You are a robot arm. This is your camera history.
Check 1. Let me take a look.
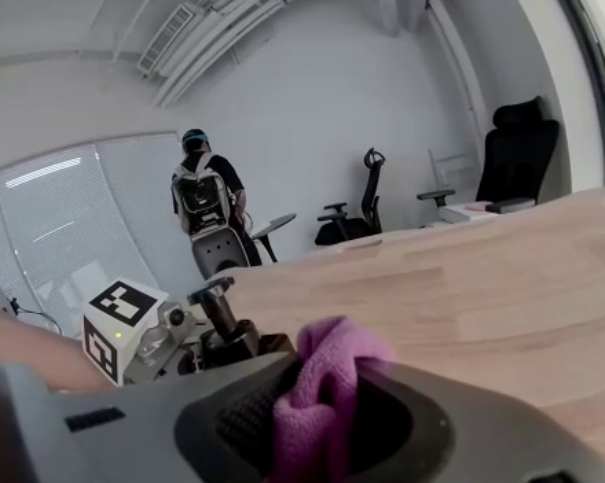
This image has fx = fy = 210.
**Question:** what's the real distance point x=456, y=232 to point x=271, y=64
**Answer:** ~2.45 m

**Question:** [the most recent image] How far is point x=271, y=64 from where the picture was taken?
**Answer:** 1.84 m, roughly.

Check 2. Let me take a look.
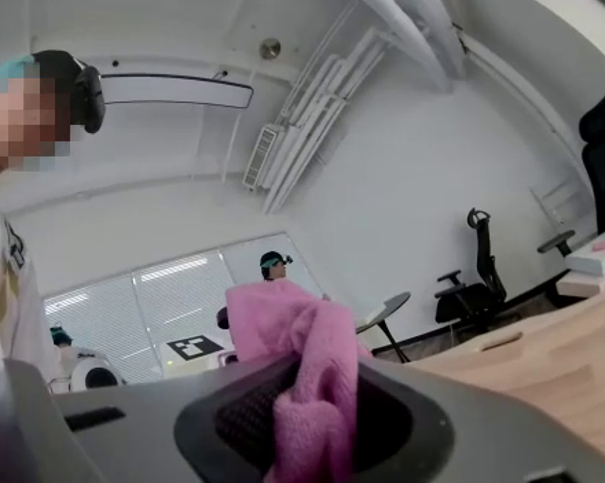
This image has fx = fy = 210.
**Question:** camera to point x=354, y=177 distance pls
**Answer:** Depth: 2.37 m.

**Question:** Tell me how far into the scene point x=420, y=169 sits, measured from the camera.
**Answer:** Approximately 1.77 m.

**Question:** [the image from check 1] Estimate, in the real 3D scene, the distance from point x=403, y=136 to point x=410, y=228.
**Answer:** Estimated: 0.88 m.

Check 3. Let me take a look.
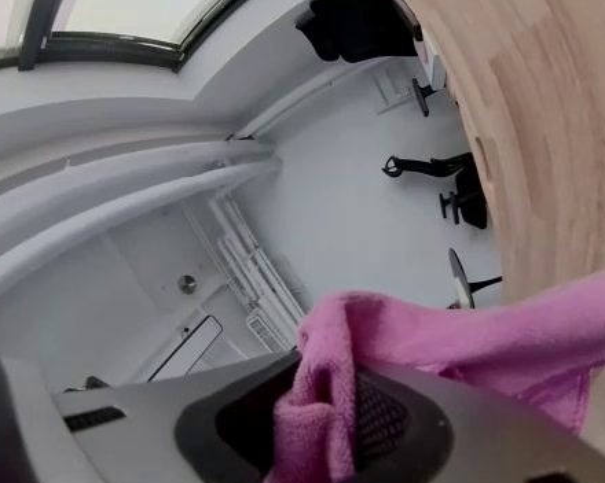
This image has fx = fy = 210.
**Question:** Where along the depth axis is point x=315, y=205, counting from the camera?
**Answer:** I'd estimate 2.27 m.

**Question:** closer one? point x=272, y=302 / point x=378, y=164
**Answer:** Point x=378, y=164, by the look of it.

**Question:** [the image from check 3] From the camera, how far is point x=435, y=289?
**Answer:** The depth is 2.10 m.

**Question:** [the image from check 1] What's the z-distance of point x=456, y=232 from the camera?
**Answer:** About 0.36 m from the camera.

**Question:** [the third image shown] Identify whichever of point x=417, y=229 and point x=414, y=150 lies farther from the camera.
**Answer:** Point x=417, y=229 is the farther one.

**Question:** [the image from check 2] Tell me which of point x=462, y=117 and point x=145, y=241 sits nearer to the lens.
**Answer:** Point x=462, y=117.

